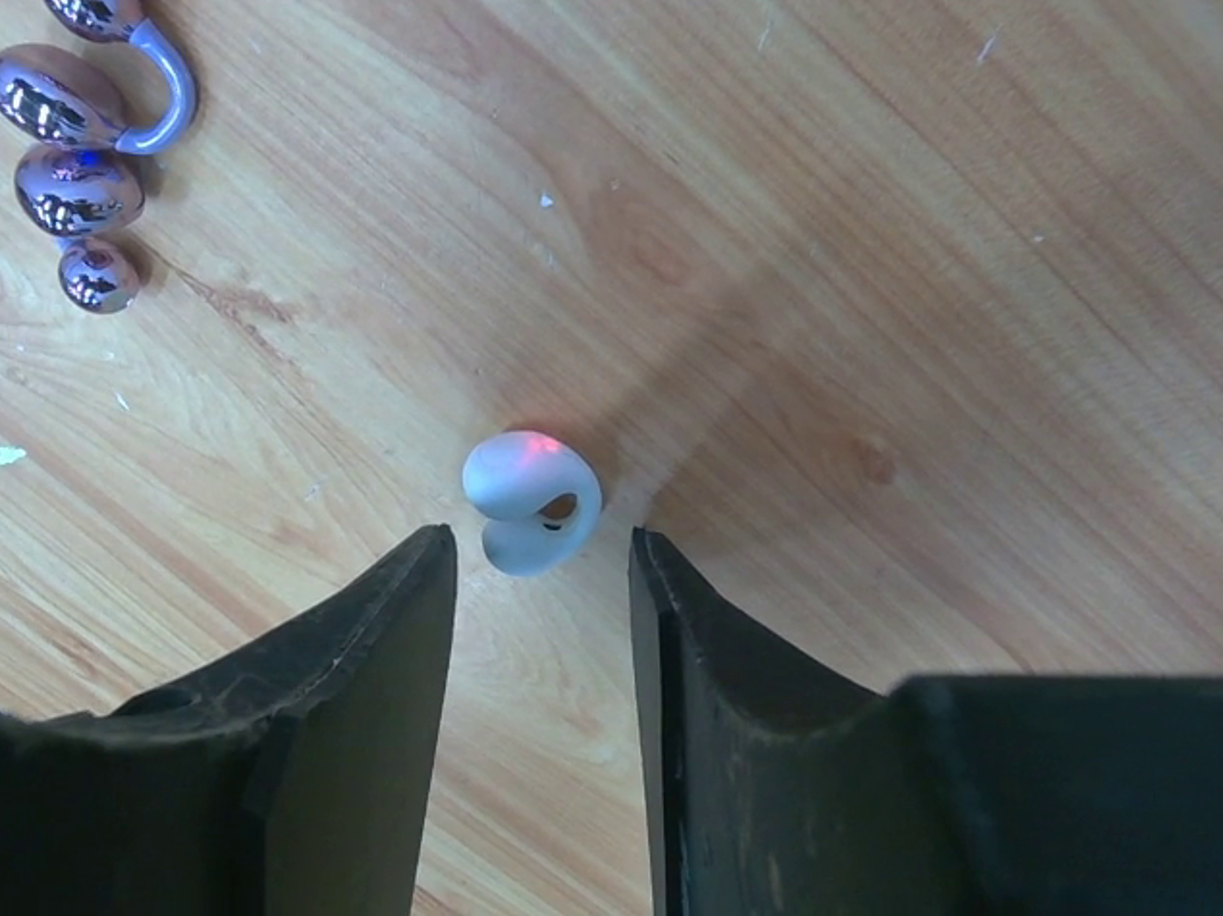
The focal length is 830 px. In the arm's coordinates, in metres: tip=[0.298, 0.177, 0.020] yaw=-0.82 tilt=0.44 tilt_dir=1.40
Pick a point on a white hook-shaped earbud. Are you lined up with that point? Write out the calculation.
White hook-shaped earbud: pixel (529, 481)
Spot straight below the gripper: (537, 548)
Error right in the image ≈ -0.001 m
Error up in the image ≈ 0.015 m
Image right, in the arm's axes = (cos(yaw), sin(yaw)) = (cos(-0.82), sin(-0.82)) = (0.682, -0.731)
Image up, in the arm's axes = (-sin(yaw), cos(yaw)) = (0.731, 0.682)
Move = error right × image right + error up × image up = -0.001 × (0.682, -0.731) + 0.015 × (0.731, 0.682) = (0.010, 0.011) m
Target = tip + move = (0.298, 0.177) + (0.010, 0.011) = (0.308, 0.188) m
Length of the move = √(0.010² + 0.011²) = 0.015 m
Lined up (within 0.02 m)? 0.015 < 0.02, so yes
